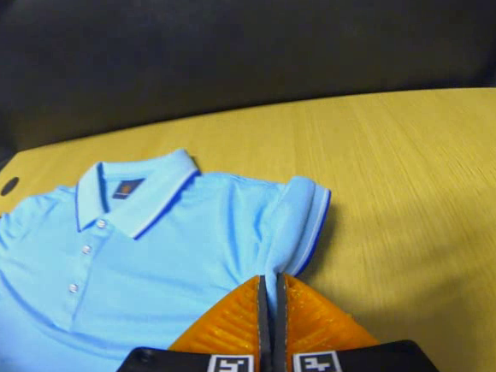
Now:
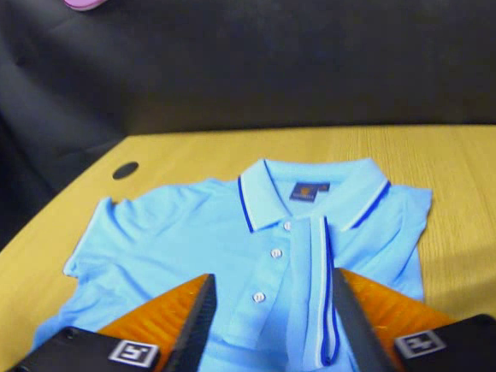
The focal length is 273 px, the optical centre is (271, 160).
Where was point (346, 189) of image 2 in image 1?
[152, 183]
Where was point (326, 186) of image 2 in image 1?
[142, 182]
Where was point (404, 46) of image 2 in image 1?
[220, 28]
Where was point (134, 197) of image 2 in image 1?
[10, 210]
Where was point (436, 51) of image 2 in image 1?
[257, 26]
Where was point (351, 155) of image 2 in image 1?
[173, 147]
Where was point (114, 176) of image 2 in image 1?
[1, 193]
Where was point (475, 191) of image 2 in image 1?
[287, 173]
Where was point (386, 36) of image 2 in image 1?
[199, 21]
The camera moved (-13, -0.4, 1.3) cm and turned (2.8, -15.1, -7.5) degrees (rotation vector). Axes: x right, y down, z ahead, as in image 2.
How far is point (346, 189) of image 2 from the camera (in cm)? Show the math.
Match in image 1: (152, 183)
Lens distortion: too large to triangulate
Estimated depth ≈ 27.4 cm
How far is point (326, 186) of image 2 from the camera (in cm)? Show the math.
Match in image 1: (142, 182)
Lens distortion: too large to triangulate
Estimated depth ≈ 30.2 cm
